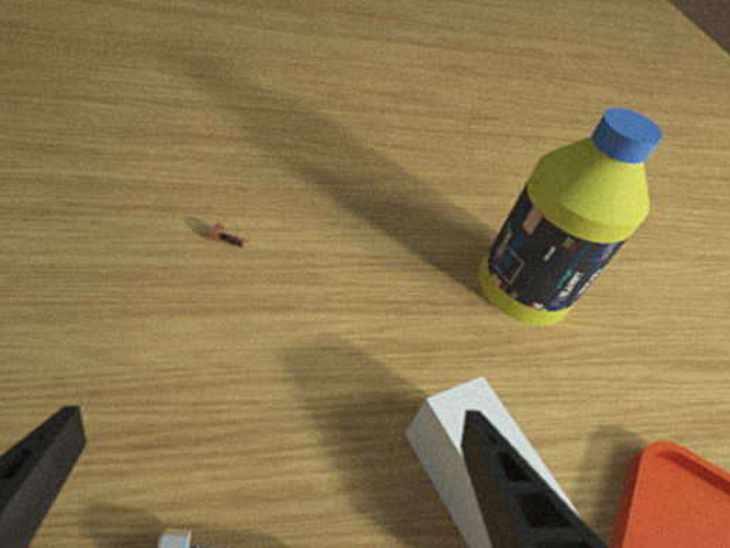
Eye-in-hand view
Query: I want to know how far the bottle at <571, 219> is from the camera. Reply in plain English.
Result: Around 29.4 centimeters.
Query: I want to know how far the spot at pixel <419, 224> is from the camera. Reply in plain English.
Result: Around 39.8 centimeters.
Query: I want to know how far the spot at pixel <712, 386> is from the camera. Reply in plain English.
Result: Around 35.4 centimeters.
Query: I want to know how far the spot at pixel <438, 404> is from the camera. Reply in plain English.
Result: Around 25.8 centimeters.
